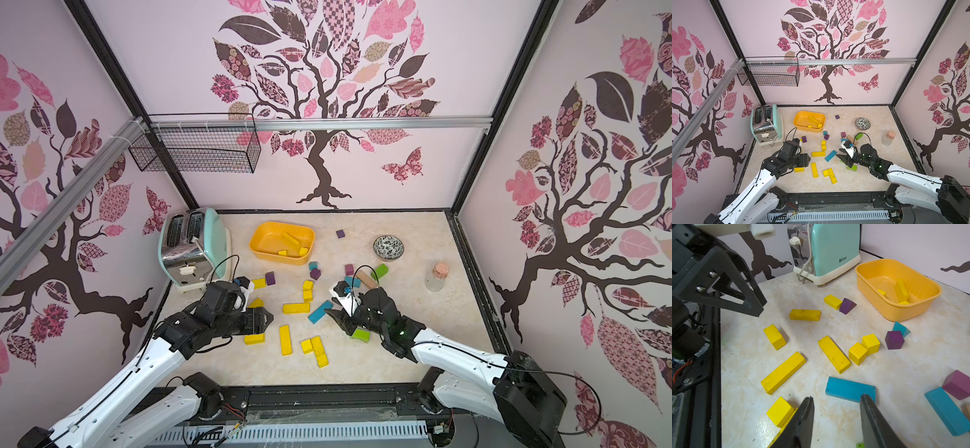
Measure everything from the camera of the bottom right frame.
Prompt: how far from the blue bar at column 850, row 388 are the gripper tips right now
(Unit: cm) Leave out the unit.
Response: 14.8

